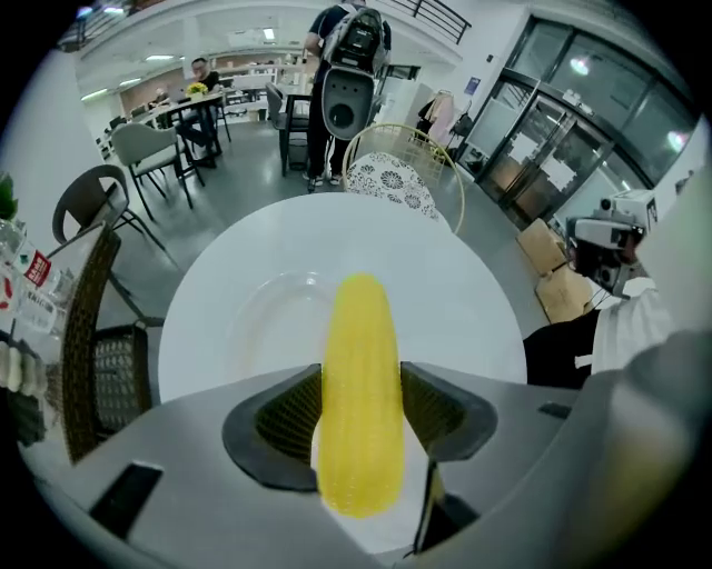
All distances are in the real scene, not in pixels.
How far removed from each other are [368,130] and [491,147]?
14.365 feet

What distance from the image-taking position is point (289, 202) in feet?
0.813

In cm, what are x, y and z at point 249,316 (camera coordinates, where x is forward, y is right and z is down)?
(15.5, -11.3, 3.5)

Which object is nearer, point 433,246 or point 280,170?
point 433,246

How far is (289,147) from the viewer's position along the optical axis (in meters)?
1.273

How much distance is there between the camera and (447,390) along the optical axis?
7.1 cm

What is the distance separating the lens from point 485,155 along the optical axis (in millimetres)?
2761

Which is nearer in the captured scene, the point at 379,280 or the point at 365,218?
the point at 379,280

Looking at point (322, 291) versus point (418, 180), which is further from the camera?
point (418, 180)

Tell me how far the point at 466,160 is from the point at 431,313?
196.48 inches

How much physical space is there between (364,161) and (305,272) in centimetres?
58.0

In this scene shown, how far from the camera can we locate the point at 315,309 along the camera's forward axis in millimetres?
174

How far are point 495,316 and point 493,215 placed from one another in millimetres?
3481

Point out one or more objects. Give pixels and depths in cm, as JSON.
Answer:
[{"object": "yellow corn cob", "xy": [359, 389], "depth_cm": 10.5}, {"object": "white plate", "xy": [267, 316], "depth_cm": 15.9}]

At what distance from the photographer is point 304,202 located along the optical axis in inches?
10.09

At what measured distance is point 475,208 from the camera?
236.2 centimetres

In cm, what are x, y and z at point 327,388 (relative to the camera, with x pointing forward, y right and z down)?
(10.8, -2.2, 7.6)

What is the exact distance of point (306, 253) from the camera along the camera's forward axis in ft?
0.686
